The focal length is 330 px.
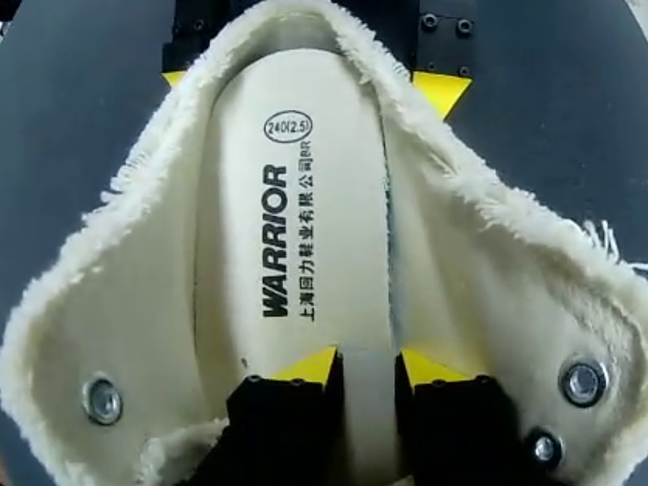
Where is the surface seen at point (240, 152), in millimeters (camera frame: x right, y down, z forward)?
(-28, -29, 104)

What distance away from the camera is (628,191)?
0.366 feet

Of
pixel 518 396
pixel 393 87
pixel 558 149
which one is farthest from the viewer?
pixel 558 149

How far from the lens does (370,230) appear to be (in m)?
0.10

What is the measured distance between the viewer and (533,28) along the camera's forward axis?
12.3 centimetres

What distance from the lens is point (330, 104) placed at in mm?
101

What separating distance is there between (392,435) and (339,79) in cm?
12.1

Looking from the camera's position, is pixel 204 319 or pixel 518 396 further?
pixel 204 319

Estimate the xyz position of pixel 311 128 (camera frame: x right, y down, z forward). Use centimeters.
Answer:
(-0.5, -3.7, 10.2)

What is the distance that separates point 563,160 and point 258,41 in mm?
138

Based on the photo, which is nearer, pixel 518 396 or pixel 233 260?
pixel 518 396

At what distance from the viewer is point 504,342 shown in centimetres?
6.7

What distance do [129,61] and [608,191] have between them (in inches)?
10.84

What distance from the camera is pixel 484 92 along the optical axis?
0.410ft

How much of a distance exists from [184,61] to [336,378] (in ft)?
0.42

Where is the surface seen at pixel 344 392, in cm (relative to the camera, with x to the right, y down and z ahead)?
(0.5, 4.7, 9.6)

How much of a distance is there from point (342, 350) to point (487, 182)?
66 mm

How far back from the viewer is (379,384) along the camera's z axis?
9.8cm

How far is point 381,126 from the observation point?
9.9 cm

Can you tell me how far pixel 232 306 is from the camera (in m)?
0.10

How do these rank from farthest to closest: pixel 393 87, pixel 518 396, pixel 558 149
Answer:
pixel 558 149
pixel 393 87
pixel 518 396

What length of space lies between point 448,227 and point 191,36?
4.66 inches

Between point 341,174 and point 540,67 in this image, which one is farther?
point 540,67
